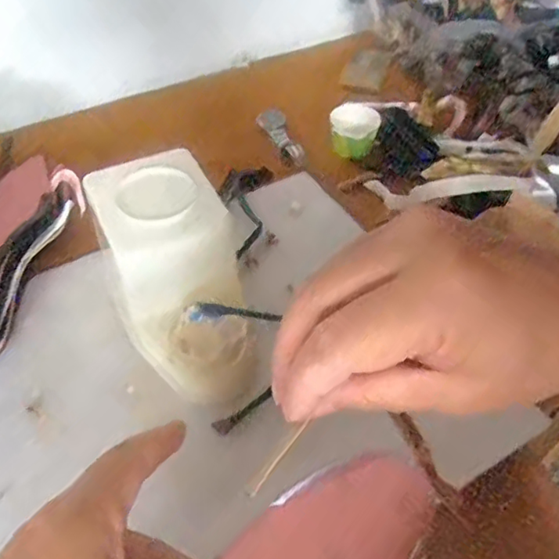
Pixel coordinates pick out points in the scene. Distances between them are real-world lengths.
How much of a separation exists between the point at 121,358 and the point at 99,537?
0.306 meters

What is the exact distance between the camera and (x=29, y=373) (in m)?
0.496

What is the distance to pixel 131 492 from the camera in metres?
0.240

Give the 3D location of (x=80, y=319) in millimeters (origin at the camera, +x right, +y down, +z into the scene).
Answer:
(-177, 36, 522)

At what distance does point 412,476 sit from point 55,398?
335mm

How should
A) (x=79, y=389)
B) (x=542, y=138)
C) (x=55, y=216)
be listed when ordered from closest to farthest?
(x=79, y=389) < (x=55, y=216) < (x=542, y=138)

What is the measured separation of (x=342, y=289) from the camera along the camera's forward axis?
218mm

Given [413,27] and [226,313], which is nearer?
[226,313]

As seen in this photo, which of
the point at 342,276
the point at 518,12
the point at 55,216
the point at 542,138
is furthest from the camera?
the point at 518,12

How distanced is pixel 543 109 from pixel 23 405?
0.618 meters

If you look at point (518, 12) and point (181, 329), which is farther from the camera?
point (518, 12)

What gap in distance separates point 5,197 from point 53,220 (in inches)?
1.95

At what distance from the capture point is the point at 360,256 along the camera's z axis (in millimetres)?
220

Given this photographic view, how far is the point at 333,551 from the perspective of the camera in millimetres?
256

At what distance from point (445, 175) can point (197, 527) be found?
450mm

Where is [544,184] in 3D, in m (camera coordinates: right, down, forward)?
(0.270, -0.097, 0.599)

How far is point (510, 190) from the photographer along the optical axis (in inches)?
24.09

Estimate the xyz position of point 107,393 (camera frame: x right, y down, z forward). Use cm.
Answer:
(-14.4, 9.6, 49.5)

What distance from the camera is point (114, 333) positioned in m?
0.517

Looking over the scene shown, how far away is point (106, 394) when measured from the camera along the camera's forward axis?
0.494 m

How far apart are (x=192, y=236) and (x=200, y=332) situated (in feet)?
0.256

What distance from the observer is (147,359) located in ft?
1.670

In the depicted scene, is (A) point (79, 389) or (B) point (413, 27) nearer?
(A) point (79, 389)
